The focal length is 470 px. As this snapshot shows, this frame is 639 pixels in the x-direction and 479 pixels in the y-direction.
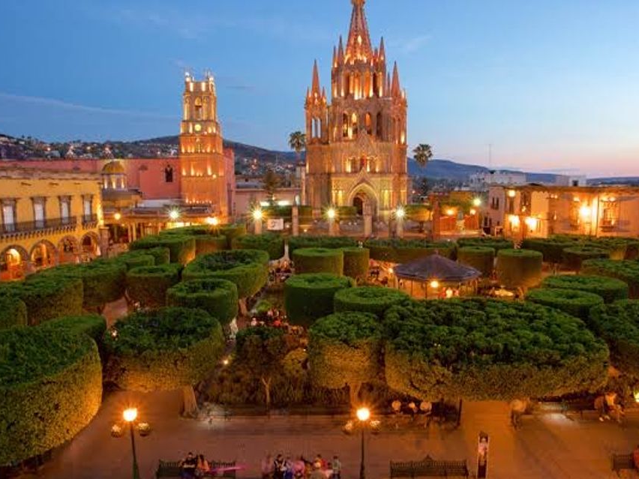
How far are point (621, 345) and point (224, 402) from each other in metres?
14.2

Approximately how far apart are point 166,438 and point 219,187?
5071 cm

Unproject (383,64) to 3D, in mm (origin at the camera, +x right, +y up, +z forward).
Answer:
(9087, 24821, 66645)

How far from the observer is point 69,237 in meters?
41.0

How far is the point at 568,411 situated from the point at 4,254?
1451 inches

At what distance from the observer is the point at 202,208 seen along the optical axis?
5901 centimetres

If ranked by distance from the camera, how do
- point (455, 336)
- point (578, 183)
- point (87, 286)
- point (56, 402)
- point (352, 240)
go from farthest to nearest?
point (578, 183) → point (352, 240) → point (87, 286) → point (455, 336) → point (56, 402)

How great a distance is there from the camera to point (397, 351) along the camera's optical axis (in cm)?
1514

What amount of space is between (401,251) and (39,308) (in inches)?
873

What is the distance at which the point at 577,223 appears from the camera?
45.1 m

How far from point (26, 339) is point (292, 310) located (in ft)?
38.0

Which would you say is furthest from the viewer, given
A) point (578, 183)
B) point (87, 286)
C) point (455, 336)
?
point (578, 183)

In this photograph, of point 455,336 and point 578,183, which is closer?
point 455,336

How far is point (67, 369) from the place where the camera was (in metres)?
12.9

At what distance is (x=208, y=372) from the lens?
1648 centimetres

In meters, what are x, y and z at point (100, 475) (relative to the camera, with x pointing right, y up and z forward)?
(-6.48, -6.98, 14.10)

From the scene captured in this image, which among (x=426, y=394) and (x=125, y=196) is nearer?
(x=426, y=394)

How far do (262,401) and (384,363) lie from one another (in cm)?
512

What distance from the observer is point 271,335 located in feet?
58.9

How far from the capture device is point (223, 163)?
215 feet

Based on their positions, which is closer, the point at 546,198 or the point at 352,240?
the point at 352,240

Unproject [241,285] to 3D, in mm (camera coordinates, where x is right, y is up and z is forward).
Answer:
(-4161, -2495, 25476)

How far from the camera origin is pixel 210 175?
6357 cm
